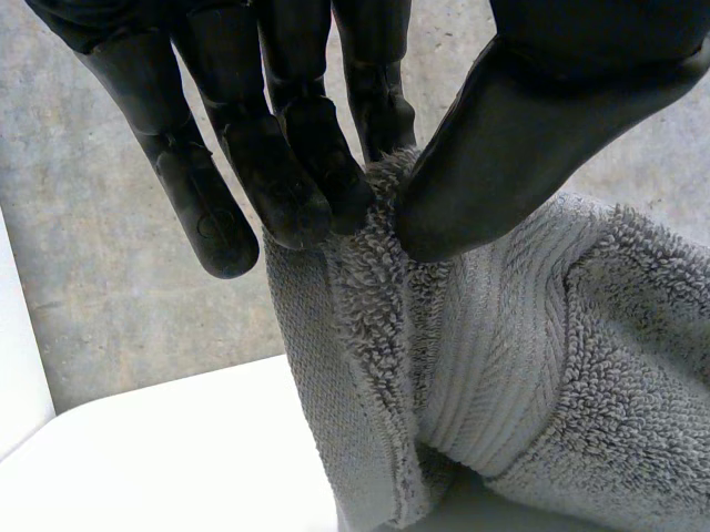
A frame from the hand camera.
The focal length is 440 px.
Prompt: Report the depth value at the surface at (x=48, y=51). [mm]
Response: 546 millimetres

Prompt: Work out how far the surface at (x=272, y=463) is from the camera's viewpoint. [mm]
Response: 366 millimetres

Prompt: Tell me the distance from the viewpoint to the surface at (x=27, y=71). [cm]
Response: 54.3 centimetres

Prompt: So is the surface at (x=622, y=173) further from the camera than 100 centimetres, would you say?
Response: nope

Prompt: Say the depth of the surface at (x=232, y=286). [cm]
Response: 61.4 centimetres

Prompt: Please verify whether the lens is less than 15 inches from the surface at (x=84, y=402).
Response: nope

